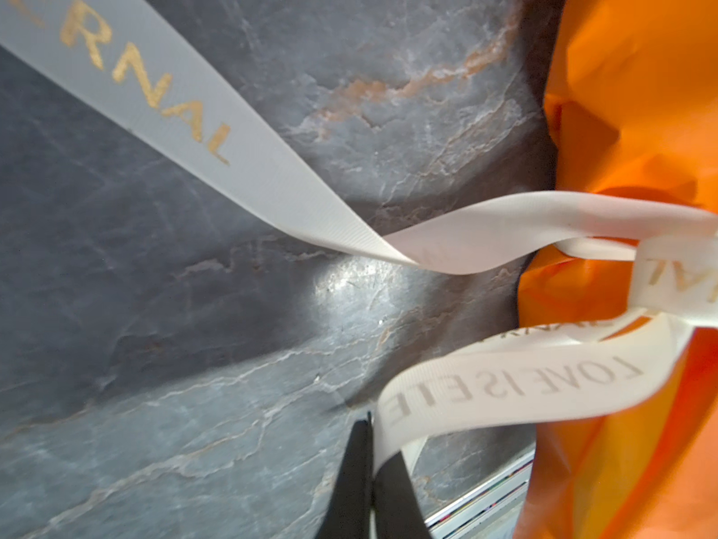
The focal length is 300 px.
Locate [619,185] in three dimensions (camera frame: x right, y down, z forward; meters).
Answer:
(0.090, -0.027, 0.102)

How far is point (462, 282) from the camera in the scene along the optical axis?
142 mm

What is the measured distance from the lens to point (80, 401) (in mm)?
91

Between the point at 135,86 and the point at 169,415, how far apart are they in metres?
0.093

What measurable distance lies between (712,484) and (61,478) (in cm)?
22.7

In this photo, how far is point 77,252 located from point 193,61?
0.173 ft

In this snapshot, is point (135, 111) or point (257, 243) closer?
point (135, 111)

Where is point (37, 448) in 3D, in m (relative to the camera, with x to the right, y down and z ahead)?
(-0.094, 0.049, 0.091)

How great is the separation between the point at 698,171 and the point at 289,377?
14.6cm

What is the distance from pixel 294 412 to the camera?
0.419ft

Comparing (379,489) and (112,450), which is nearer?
(379,489)

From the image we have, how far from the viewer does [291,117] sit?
3.39 inches

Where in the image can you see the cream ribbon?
(256,178)

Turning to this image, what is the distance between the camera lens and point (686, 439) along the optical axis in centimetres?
10.9

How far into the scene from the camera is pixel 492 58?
0.345 feet

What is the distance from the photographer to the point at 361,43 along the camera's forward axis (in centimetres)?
8.6

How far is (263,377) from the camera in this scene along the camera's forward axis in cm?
11.5

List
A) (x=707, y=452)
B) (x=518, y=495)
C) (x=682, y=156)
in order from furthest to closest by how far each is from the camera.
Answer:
1. (x=518, y=495)
2. (x=707, y=452)
3. (x=682, y=156)
